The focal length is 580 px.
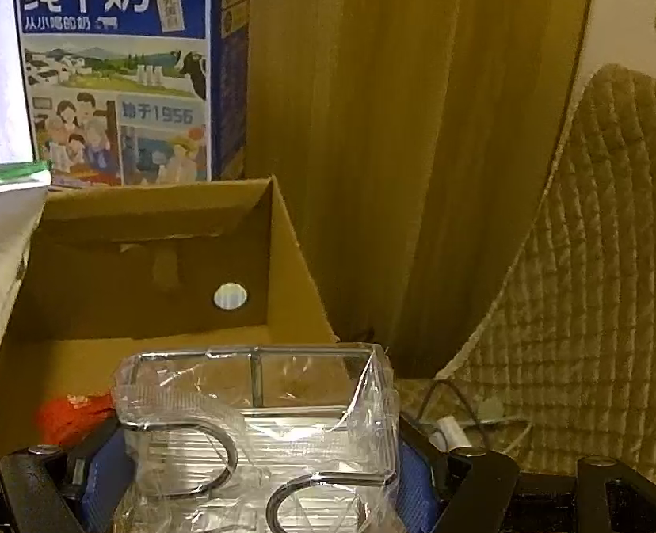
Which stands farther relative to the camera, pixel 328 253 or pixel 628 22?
pixel 328 253

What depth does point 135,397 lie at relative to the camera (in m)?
0.124

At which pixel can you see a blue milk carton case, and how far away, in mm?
[131, 59], 500 mm

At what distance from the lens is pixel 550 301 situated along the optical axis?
0.722 metres

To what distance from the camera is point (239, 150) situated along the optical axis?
0.604 metres

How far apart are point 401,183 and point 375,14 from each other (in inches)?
9.21

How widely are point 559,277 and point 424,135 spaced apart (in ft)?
0.824

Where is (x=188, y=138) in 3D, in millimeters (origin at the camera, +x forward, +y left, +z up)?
(536, 128, 120)

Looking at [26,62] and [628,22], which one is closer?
[26,62]

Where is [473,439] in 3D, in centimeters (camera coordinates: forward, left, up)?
(78.1, -20.4, -23.5)

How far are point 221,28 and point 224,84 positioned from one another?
56 mm

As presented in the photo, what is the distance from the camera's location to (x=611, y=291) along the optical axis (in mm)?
616

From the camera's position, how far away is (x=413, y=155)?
776mm

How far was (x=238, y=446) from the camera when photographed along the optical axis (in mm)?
115

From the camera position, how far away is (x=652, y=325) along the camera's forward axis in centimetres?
54.7

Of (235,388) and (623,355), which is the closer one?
(235,388)

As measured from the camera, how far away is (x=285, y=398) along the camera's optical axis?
0.129 metres

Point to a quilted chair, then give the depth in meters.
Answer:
(654,273), 0.553 meters

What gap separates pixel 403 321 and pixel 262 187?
60.0 centimetres
